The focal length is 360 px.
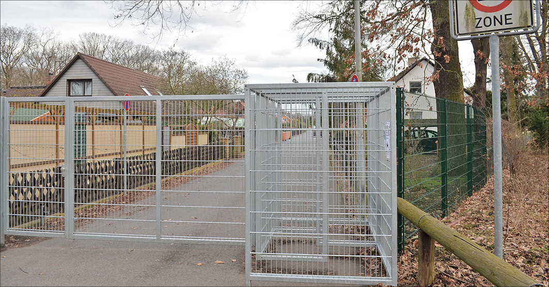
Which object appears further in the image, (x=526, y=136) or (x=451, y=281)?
(x=526, y=136)

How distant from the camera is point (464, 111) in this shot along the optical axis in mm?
8977

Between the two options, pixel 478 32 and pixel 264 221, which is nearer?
pixel 478 32

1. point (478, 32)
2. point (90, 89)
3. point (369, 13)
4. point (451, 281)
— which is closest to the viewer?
point (478, 32)

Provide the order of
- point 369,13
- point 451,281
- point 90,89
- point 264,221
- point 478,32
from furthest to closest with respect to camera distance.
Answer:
point 90,89
point 369,13
point 264,221
point 451,281
point 478,32

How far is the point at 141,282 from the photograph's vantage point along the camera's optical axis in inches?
179

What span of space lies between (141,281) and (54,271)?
1.30m

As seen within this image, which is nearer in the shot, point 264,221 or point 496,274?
point 496,274

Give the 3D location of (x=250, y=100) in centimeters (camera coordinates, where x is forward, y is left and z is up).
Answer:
(501, 33, 59)

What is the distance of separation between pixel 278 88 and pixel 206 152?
73.5 inches

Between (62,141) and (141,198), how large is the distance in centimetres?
183

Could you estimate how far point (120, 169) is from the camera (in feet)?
20.6

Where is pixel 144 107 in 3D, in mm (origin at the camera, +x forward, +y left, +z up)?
(6324, 2268, 628)

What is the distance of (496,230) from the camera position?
2.89m

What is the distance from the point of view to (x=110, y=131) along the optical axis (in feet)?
20.7

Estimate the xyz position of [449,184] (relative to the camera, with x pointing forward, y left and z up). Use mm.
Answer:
(7480, -3623, -850)

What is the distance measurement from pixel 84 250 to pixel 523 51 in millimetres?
19684

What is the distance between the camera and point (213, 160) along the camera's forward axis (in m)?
5.89

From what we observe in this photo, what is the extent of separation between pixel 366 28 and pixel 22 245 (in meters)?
11.3

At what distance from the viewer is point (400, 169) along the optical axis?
513 centimetres

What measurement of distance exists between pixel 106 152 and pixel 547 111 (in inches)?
894

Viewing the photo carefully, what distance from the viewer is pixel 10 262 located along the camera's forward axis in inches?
204

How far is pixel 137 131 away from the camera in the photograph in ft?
20.5
